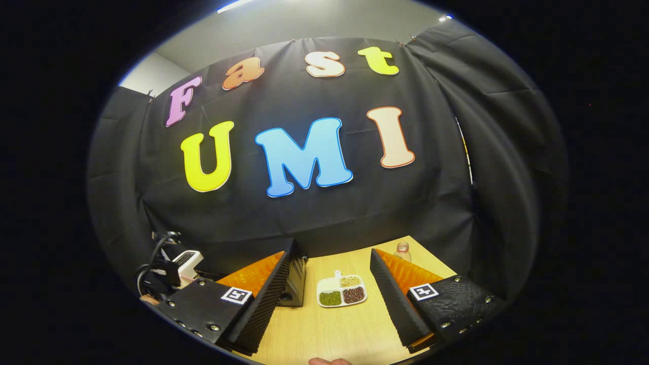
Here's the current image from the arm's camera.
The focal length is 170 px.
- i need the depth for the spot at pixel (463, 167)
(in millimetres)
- approximately 612 mm
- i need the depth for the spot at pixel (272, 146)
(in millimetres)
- approximately 581 mm
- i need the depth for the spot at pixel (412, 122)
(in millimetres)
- approximately 601 mm
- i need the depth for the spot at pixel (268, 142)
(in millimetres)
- approximately 578 mm
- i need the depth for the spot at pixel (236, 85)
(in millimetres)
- approximately 530 mm
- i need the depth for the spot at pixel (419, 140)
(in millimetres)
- approximately 612 mm
